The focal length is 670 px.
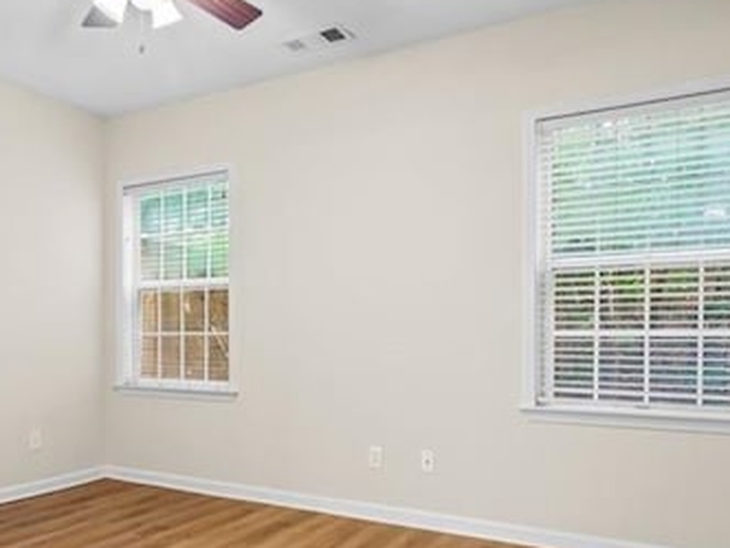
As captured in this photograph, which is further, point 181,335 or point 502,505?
point 181,335

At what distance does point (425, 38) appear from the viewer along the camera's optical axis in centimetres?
406

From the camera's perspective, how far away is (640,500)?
340 centimetres

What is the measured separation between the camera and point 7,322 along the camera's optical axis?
13.8 ft

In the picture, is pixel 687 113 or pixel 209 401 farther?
pixel 209 401

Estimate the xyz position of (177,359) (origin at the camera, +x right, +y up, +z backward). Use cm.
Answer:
(-143, -65, -484)

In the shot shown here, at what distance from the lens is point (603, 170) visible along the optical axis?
12.1ft

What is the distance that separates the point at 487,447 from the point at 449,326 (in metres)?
0.70

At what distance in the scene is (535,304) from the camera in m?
3.70

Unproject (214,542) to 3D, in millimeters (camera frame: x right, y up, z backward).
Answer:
(-813, -1449, -3406)

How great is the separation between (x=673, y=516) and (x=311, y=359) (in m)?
2.11

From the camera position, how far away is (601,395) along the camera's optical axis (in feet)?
11.7

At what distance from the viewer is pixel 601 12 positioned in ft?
12.3

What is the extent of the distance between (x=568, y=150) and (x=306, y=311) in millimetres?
1756

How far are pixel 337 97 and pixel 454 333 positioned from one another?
1.66 m

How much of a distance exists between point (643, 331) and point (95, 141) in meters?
3.99

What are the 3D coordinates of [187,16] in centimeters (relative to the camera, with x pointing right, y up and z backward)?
(-97, 137, -361)

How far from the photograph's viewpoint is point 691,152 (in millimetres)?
3511

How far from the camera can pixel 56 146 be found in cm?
468

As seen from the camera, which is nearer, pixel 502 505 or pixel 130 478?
pixel 502 505

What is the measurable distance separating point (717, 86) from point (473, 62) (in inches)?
46.7
